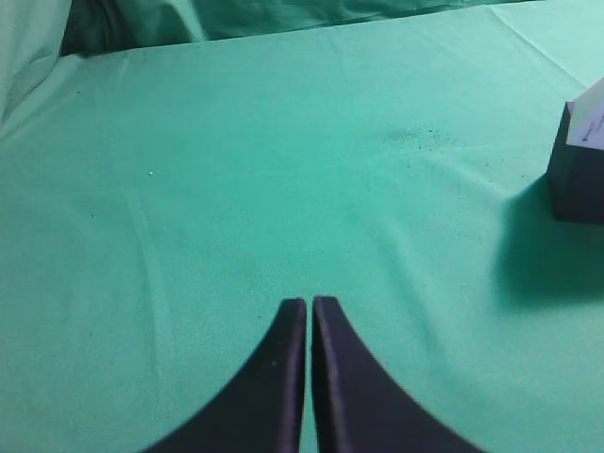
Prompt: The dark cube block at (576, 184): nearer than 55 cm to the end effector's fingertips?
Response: Yes

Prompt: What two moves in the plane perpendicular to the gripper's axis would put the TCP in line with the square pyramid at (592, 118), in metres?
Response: Shift 0.182 m right and 0.021 m up.

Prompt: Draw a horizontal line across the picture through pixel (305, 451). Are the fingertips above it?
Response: Yes.

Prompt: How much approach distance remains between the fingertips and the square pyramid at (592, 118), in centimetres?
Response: Approximately 20.1 cm.

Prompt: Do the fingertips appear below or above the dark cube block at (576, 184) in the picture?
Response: The fingertips appear below the dark cube block at (576, 184) in the picture.

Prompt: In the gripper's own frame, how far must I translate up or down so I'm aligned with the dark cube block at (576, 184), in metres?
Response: It's 0.021 m down in the gripper's frame.

